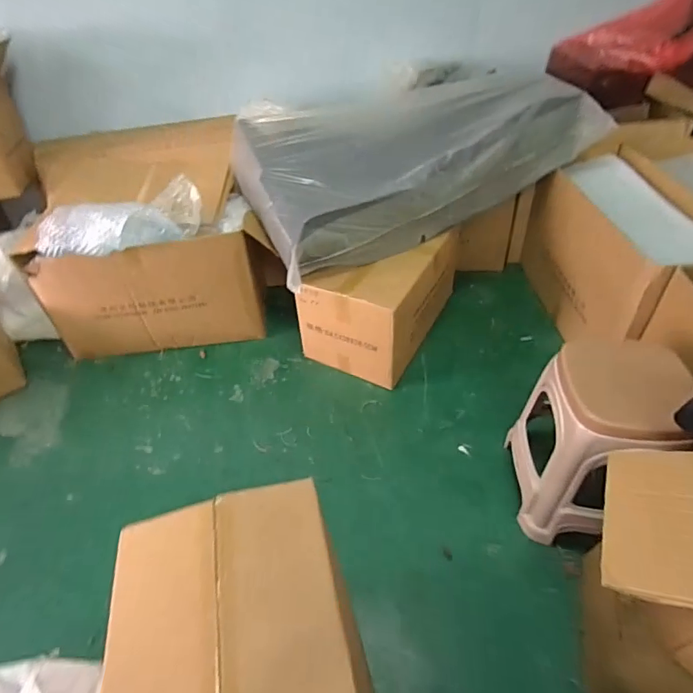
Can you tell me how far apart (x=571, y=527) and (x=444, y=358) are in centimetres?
70.7

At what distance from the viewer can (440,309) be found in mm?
1921

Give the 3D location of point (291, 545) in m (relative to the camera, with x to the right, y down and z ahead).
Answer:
(-0.094, 0.330, 0.804)

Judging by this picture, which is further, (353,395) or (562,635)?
(353,395)

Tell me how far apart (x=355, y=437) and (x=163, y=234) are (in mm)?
923

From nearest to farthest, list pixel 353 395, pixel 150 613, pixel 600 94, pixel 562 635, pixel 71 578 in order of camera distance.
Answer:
pixel 150 613 < pixel 562 635 < pixel 71 578 < pixel 353 395 < pixel 600 94

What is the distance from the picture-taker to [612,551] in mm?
838

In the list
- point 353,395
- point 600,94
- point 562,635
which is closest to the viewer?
point 562,635

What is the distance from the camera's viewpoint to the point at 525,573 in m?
1.244

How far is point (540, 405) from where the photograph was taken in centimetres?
132.8

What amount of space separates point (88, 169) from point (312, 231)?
1024mm

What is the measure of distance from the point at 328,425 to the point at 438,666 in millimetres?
711

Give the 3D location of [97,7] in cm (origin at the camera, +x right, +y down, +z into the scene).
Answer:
(-94.9, -129.2, 164.9)

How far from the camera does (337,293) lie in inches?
59.55

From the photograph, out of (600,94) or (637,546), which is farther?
(600,94)

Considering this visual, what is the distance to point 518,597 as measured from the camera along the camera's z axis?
1215 mm

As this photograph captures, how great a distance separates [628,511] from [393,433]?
0.788 metres

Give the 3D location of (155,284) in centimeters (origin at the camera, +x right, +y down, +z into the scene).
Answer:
(-68.5, -22.4, 162.8)

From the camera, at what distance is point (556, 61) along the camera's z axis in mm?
2035

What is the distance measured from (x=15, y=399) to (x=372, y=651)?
4.765 feet

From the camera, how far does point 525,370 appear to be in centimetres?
168.0

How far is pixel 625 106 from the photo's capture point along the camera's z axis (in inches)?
80.53
